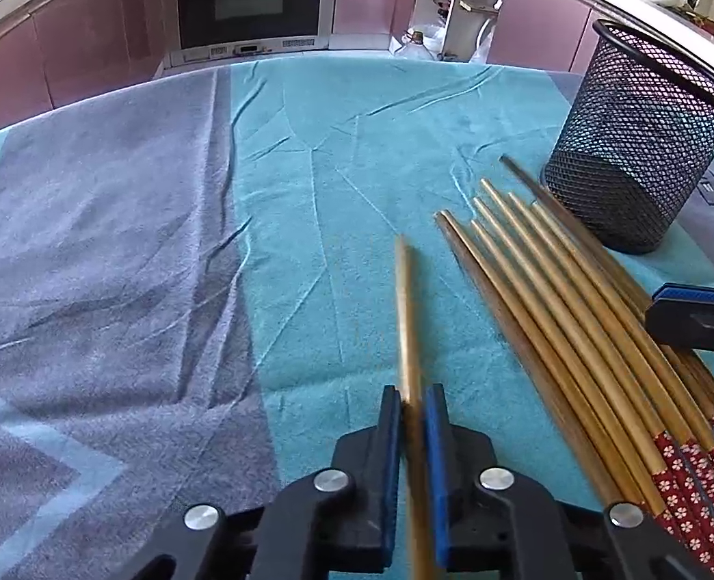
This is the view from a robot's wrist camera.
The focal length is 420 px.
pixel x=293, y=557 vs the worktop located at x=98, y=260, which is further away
the worktop located at x=98, y=260
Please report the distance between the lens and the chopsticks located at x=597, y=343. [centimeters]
about 14.3 centimeters
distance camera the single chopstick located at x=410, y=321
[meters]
about 0.144 meters
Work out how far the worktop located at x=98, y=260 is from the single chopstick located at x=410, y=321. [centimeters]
about 13.1 centimeters
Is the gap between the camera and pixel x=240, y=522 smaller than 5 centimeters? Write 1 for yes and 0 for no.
0
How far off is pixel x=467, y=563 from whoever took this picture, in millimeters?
about 63 millimeters
